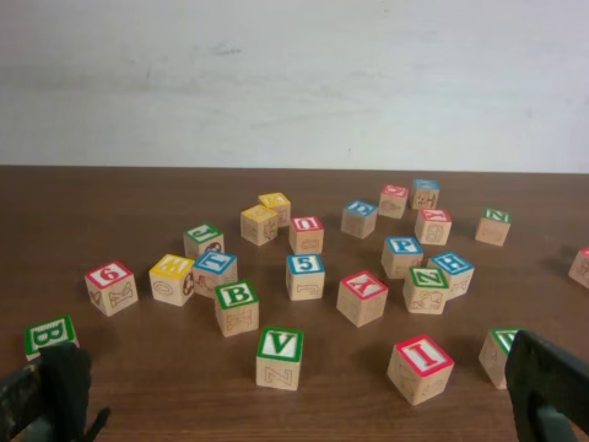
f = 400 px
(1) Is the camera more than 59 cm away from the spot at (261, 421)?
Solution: No
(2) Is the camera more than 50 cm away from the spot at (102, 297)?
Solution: No
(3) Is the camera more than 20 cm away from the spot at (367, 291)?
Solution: Yes
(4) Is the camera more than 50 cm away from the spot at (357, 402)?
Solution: No
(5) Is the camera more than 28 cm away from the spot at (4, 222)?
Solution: Yes
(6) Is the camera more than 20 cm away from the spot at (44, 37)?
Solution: Yes
